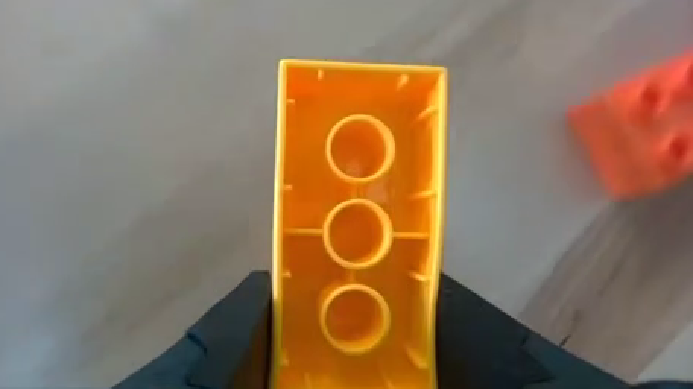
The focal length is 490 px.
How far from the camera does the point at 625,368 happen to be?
0.513 ft

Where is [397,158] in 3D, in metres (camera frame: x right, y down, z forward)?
(0.010, -0.007, 0.098)

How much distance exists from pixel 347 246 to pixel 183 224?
64mm

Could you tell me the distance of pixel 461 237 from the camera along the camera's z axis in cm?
15.3

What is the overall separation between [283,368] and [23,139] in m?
0.10

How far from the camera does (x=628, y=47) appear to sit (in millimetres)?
174

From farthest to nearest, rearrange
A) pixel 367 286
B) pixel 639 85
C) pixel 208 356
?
pixel 639 85
pixel 367 286
pixel 208 356

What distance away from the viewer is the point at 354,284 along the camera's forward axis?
0.09m

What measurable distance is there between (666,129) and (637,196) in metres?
0.03

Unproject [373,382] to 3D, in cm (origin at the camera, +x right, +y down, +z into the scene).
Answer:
(0.5, 3.5, 9.1)

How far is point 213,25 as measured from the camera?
0.15 metres

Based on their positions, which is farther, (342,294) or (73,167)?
(73,167)

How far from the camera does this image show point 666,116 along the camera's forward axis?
14.8cm

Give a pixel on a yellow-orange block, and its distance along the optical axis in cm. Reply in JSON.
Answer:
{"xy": [357, 231], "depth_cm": 9.5}

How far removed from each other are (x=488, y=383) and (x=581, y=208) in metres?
0.11

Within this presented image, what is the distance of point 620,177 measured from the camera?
15.6 centimetres

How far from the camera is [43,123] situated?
134mm

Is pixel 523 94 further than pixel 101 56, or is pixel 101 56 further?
pixel 523 94
